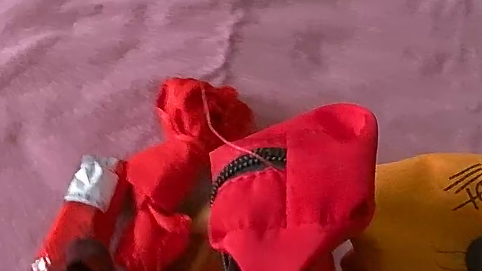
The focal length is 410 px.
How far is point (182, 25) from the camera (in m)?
0.299
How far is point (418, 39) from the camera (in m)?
0.378
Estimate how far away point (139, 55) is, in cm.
28.4
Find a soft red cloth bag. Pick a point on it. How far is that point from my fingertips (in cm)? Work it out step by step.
Where the fingertips would meet: at (265, 257), depth ~ 13.1 cm
Soft red cloth bag: at (281, 218), depth ~ 11.3 cm
Forward = object depth - fingertip depth = 11.3 - 13.1 = -1.8 cm
Right of the fingertips ~ 0.4 cm
Down from the fingertips ~ -1.6 cm
Total distance = sqrt(forward**2 + right**2 + down**2) = sqrt((-1.8)**2 + 0.4**2 + (-1.6)**2) = 2.4 cm
